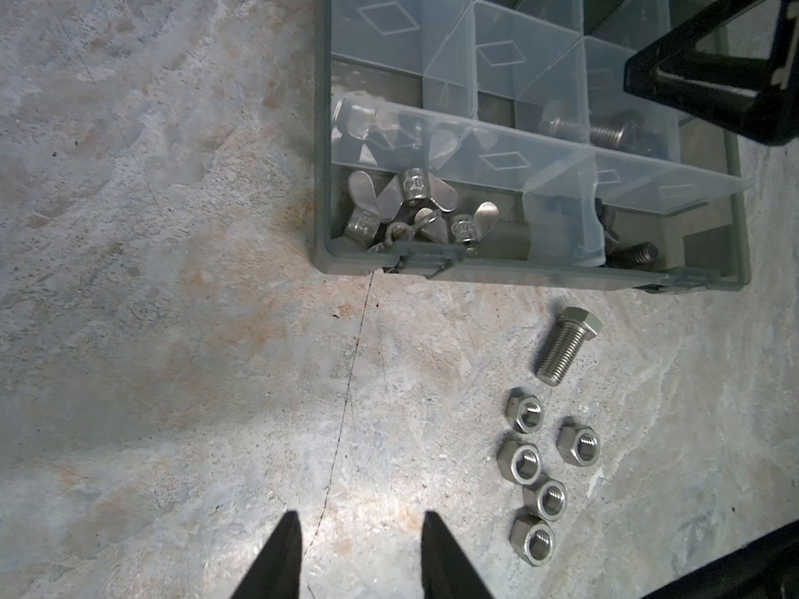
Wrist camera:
Quick one: depth of the gripped nut seen at (532, 536)?
Answer:
Approximately 22.9 cm.
I'm wondering whether the leading nut seen at (577, 444) is less wide than 1.2 cm. Write 1 for yes and 0 for no.
Answer:
0
